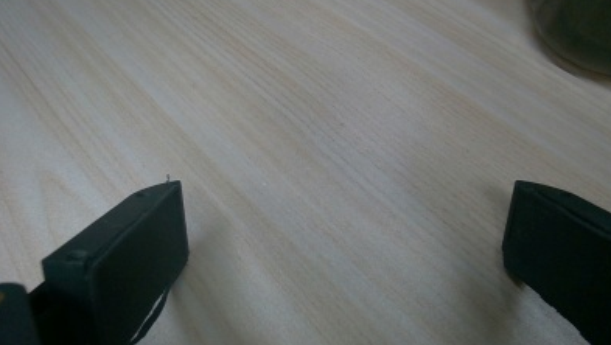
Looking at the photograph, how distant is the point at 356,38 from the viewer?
0.137 meters

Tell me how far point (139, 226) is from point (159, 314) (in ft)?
0.134

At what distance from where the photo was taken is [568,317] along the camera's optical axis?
0.066 metres

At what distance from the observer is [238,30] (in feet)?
0.463

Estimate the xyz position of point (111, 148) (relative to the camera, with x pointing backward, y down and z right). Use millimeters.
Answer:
(-117, -8, -66)

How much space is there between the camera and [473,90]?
0.405 ft

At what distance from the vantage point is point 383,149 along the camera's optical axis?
11.3 cm

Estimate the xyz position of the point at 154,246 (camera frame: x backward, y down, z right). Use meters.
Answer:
(-0.069, 0.015, -0.031)

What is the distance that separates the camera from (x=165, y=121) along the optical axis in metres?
0.121

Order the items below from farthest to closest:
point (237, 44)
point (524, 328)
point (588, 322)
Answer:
point (237, 44)
point (524, 328)
point (588, 322)

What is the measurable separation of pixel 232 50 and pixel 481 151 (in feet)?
0.331

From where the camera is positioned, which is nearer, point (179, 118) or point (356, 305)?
point (356, 305)

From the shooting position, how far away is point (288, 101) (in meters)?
0.123

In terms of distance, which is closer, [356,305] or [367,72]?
[356,305]

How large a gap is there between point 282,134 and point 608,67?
0.405 ft

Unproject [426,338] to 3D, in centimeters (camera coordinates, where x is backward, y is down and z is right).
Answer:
(-8.7, 4.3, 3.2)

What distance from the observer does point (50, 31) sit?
5.67 inches

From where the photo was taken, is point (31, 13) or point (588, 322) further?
point (31, 13)

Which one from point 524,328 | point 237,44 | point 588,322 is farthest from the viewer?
point 237,44

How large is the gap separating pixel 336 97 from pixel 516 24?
8.6cm

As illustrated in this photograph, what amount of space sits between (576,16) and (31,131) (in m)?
0.200

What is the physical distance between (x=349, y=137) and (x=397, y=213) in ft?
0.101

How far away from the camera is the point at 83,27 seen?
145mm
